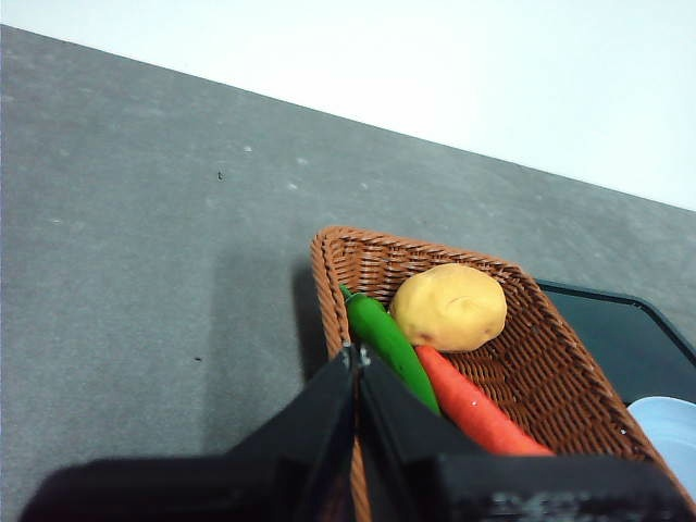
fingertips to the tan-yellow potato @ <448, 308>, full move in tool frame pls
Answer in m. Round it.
Right by 0.06 meters, down by 0.08 meters and forward by 0.19 meters

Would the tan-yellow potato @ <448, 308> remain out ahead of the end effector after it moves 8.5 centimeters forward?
Yes

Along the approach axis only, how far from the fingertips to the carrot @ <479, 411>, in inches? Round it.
5 inches

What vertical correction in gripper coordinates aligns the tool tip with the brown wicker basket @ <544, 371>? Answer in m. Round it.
Down by 0.13 meters

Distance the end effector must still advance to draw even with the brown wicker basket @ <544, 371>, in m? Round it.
0.20 meters

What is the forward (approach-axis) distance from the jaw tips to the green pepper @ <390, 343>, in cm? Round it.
17 centimeters

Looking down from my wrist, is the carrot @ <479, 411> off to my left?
No

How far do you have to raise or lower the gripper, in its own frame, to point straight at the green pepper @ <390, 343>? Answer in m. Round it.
Down by 0.09 meters

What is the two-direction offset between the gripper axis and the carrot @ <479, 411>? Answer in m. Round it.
Right by 0.07 meters and down by 0.12 meters

